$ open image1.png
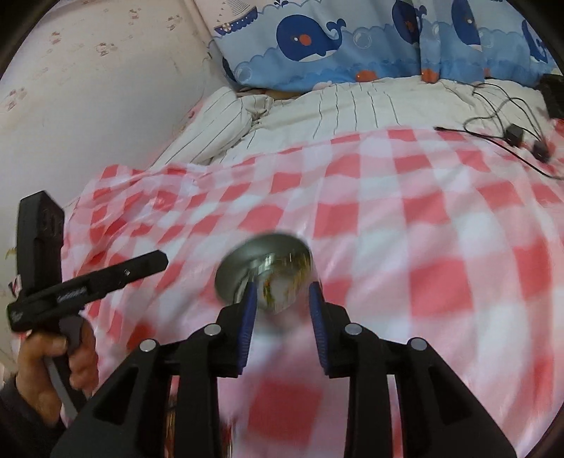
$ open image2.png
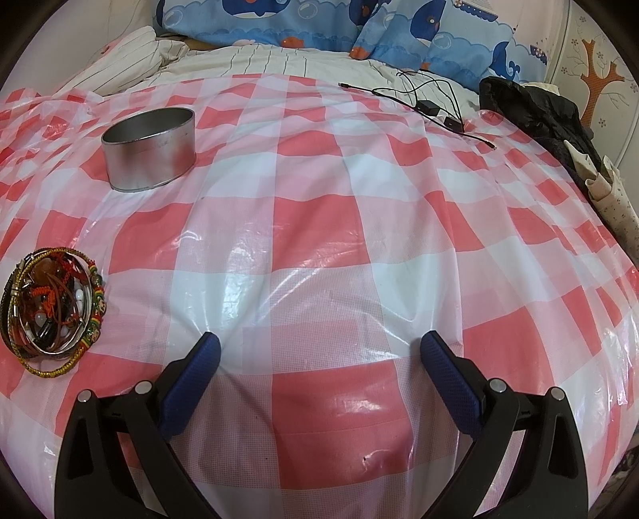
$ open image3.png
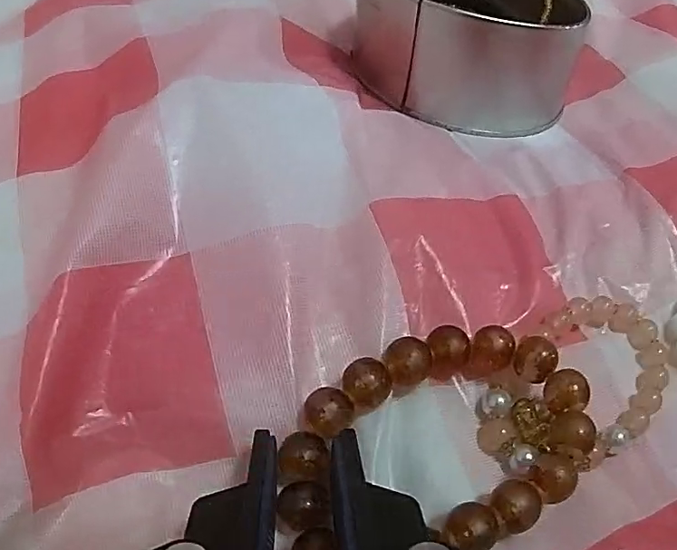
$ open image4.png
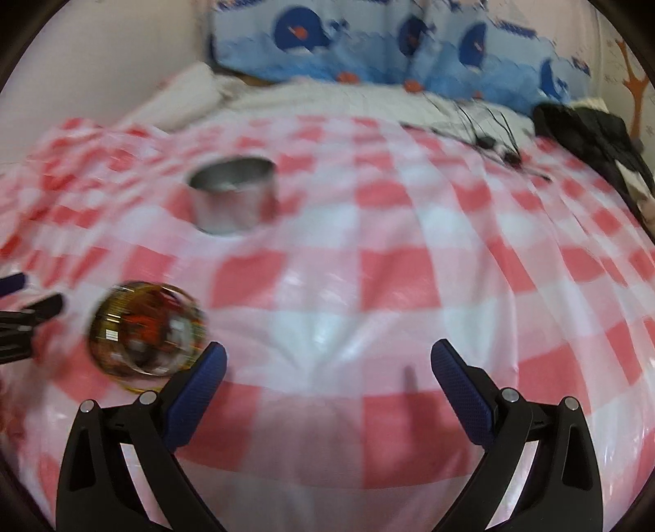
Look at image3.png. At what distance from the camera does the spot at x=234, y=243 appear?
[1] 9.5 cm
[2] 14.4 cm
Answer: 2
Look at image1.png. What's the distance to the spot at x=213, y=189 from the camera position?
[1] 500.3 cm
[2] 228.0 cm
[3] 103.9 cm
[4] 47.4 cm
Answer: 4
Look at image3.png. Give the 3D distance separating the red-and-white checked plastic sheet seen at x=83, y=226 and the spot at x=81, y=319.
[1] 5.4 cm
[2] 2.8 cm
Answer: 2
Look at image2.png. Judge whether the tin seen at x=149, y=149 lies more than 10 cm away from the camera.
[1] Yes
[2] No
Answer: 1
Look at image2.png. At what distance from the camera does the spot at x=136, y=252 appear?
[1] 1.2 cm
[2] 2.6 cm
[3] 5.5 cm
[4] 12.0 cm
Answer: 4
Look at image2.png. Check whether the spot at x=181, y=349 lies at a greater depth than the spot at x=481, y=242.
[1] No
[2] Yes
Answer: 1
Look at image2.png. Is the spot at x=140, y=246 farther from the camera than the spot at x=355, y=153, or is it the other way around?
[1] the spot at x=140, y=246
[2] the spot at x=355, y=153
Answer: 2
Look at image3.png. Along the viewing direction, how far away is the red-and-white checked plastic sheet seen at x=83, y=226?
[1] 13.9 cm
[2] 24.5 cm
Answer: 1
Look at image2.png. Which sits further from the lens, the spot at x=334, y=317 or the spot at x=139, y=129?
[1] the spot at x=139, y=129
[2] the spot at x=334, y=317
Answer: 1
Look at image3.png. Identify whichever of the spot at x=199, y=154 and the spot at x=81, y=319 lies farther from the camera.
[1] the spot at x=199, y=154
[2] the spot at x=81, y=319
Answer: 1
